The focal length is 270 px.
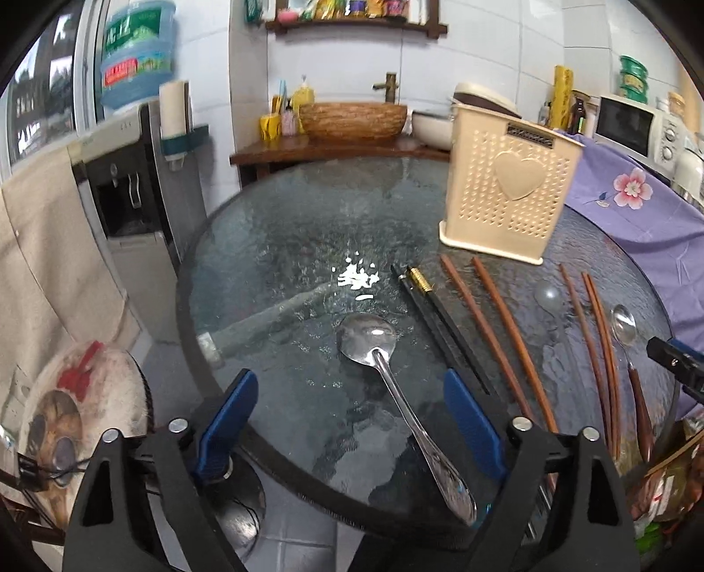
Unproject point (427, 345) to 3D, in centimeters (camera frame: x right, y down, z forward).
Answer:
(5.4, 3.5, 18.6)

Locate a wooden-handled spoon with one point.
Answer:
(640, 413)

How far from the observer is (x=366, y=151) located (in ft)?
2.380

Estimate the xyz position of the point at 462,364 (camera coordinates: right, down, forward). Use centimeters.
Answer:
(7.7, 4.7, 17.2)

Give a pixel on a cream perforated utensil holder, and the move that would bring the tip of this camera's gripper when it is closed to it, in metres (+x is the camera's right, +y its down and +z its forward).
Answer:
(506, 198), offset (0.162, -0.137, 0.105)

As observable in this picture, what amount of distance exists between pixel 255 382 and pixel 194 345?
4.14 inches

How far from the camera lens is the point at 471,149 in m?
0.213

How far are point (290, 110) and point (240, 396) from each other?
1174 mm

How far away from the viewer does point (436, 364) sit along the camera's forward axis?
173mm

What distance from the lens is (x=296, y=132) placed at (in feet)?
3.149

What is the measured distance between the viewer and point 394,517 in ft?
0.322

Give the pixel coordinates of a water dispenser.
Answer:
(128, 189)

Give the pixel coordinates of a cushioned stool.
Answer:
(79, 418)

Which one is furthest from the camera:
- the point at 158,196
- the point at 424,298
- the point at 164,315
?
the point at 164,315

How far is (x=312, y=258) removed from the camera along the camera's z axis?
268mm

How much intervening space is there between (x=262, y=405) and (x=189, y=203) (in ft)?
3.022

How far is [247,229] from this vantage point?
0.319 m

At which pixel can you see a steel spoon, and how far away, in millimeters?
[396, 396], 149 millimeters

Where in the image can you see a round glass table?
(286,247)

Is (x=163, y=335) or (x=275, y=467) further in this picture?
(x=163, y=335)

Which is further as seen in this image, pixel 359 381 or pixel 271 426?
pixel 359 381

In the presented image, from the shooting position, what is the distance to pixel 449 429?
0.137m

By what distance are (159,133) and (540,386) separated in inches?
36.91
